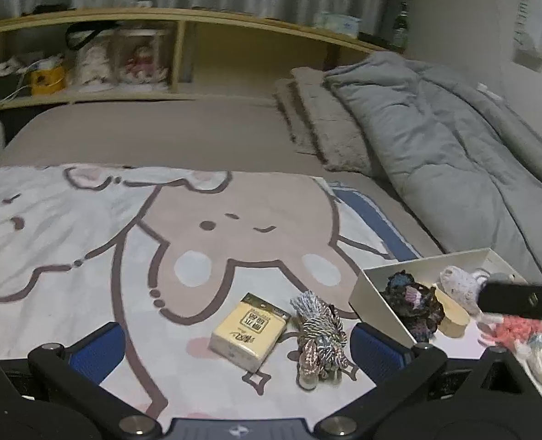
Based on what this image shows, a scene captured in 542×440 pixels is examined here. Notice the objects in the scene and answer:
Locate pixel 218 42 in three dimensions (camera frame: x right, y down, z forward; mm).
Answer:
(-188, -694, 1191)

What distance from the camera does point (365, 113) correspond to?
2.634 ft

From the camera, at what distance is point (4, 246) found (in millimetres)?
338

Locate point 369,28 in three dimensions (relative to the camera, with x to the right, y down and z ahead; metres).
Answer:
(0.470, -0.890, 1.365)

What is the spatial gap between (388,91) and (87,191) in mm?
737

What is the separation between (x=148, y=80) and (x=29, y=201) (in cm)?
73.6

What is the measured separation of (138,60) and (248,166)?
2.090 feet

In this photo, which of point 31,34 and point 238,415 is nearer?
point 238,415

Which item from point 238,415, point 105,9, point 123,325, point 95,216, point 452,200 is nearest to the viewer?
point 238,415

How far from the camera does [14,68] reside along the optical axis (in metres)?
0.848

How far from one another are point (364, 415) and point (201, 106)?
3.412 ft

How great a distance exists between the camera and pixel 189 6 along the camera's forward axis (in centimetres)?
111.0

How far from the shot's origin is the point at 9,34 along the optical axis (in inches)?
33.91

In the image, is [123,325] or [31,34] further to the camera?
[31,34]

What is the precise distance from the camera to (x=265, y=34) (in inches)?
47.77

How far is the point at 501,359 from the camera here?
0.078 m

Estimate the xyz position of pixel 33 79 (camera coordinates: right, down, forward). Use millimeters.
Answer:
(-766, -490, 862)

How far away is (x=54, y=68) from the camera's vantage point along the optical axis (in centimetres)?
88.3

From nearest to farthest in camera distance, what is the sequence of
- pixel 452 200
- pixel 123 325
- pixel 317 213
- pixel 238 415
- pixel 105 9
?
pixel 238 415 → pixel 123 325 → pixel 317 213 → pixel 452 200 → pixel 105 9

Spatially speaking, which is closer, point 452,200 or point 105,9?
point 452,200

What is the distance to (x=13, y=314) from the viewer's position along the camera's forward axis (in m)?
0.265

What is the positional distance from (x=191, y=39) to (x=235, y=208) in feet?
3.121
